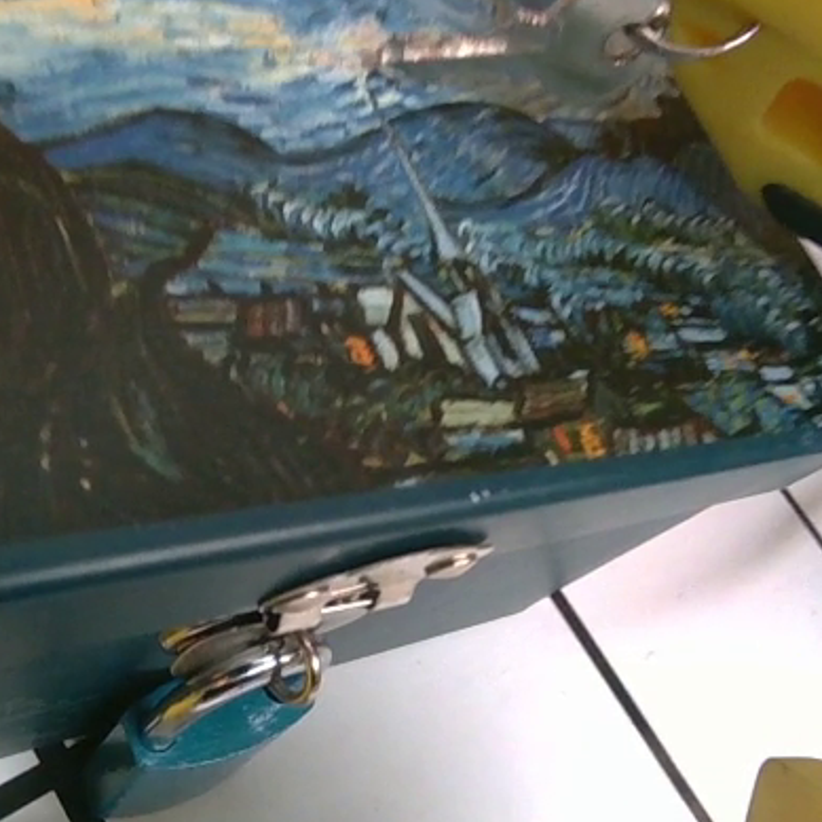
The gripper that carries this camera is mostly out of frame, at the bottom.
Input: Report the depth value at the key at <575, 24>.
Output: 9.0 centimeters
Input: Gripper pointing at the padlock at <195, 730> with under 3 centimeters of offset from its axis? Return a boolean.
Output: true
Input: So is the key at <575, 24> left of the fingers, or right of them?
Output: right
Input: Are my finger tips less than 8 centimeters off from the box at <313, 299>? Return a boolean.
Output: true
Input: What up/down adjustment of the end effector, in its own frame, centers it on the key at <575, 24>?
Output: 7.8 centimeters up
